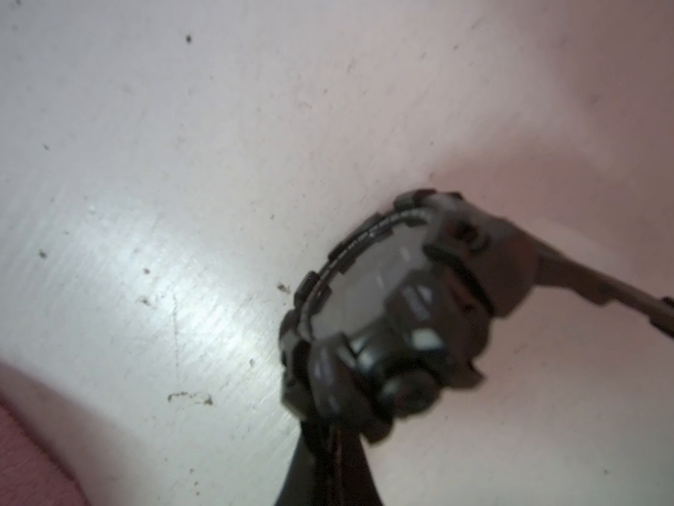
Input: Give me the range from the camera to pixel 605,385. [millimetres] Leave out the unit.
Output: 102
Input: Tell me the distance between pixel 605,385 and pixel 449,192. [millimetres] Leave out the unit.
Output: 89
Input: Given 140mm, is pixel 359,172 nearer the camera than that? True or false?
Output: True
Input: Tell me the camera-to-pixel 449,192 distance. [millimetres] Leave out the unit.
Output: 86
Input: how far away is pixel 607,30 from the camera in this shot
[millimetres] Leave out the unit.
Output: 76
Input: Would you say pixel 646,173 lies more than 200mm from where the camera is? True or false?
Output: False
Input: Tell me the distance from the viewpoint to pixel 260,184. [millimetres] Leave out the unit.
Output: 86
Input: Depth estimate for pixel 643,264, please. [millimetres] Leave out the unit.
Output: 91
